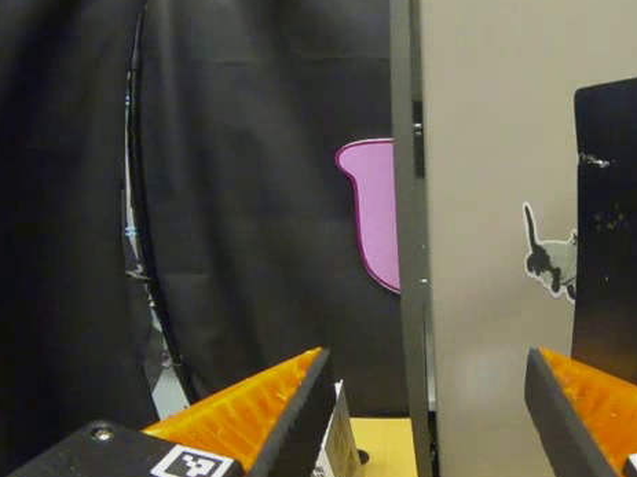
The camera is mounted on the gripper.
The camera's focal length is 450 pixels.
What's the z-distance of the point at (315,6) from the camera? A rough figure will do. 58 cm
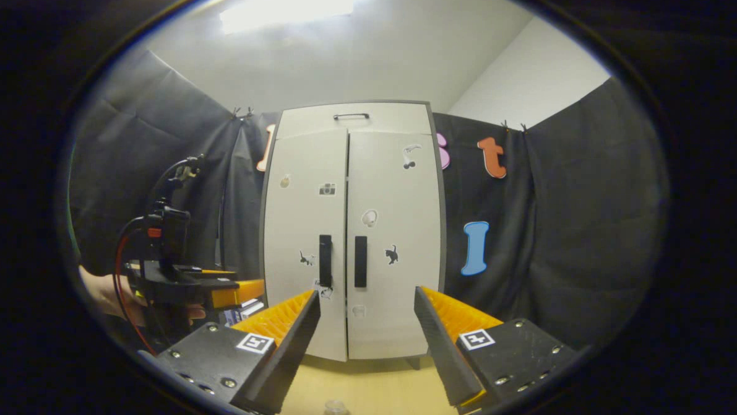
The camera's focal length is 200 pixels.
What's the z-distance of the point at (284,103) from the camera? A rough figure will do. 214 cm
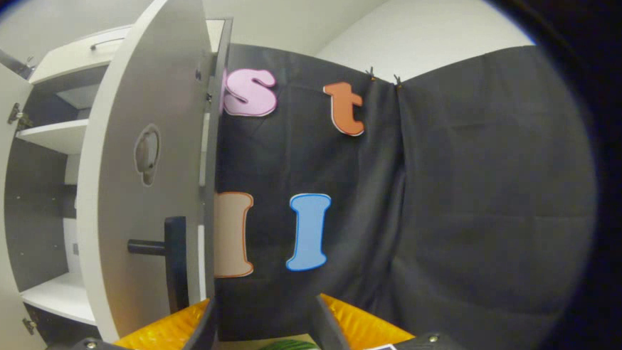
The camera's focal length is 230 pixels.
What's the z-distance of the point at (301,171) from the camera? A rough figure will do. 80 cm
